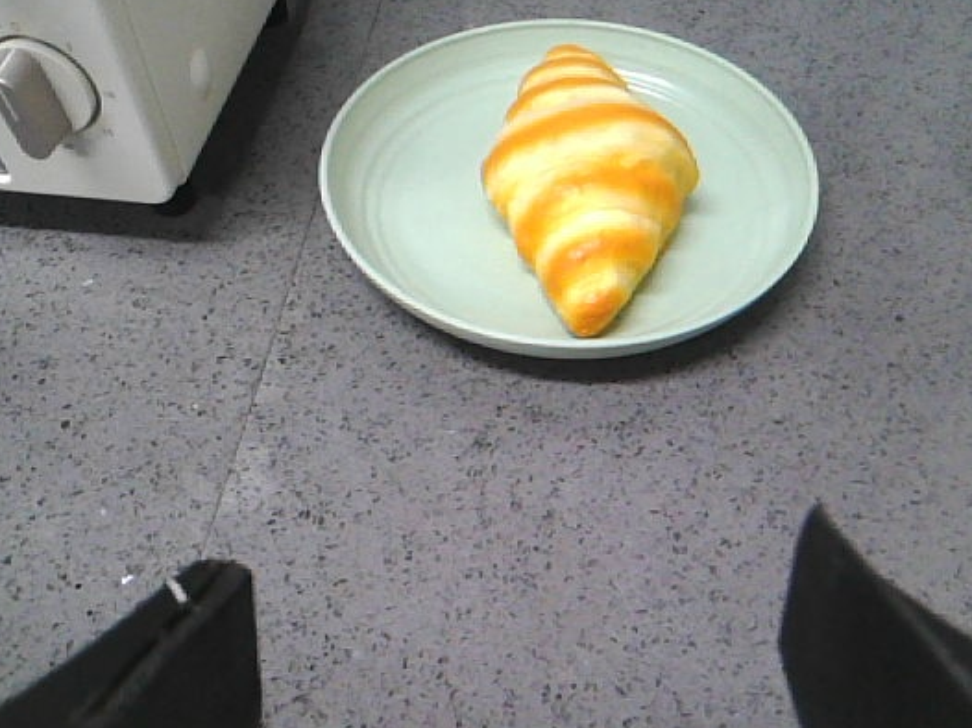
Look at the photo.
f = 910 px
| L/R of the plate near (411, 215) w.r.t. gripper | left |
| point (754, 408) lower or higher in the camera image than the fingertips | higher |
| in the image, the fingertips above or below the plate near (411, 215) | below |
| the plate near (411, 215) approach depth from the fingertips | 27.8 cm |
